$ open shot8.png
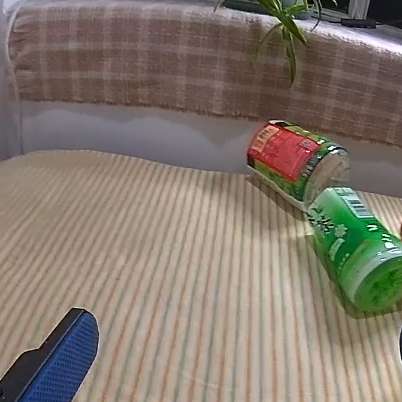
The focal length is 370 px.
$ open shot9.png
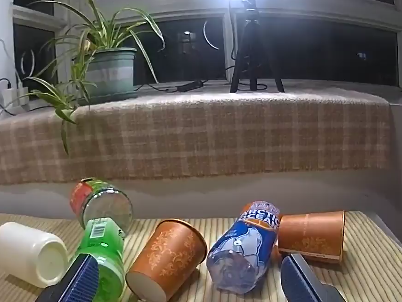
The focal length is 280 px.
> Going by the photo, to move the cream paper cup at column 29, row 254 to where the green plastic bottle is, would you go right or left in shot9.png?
right
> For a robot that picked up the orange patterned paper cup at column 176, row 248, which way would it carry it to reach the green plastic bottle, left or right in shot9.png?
left
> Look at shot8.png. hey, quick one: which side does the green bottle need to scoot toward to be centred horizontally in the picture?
left
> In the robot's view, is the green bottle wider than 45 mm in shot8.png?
Yes.
